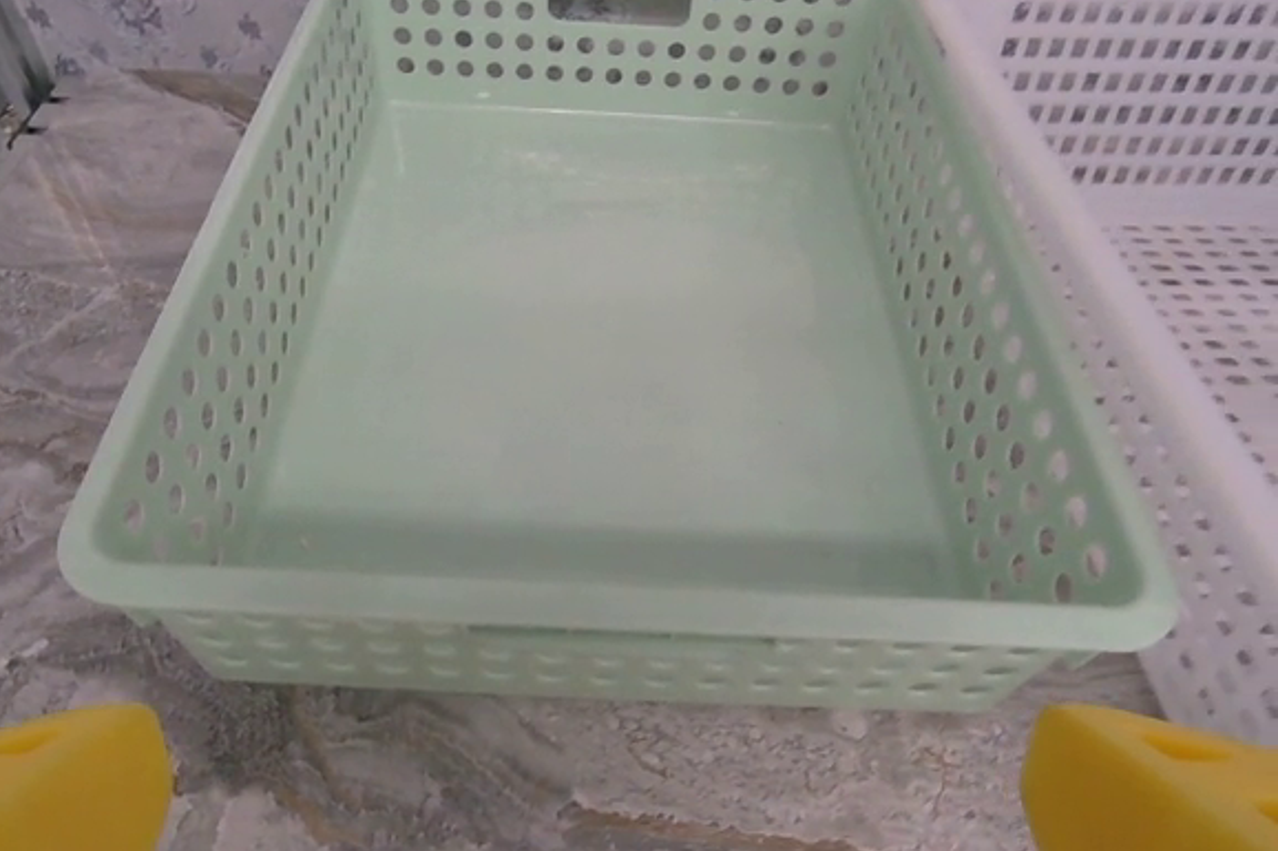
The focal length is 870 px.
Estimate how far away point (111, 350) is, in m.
0.339
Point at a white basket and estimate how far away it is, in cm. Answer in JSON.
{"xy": [1137, 60], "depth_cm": 36.9}
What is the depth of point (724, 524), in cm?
29.6
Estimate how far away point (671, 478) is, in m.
0.307
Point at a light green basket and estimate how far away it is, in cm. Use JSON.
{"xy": [606, 350], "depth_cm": 34.4}
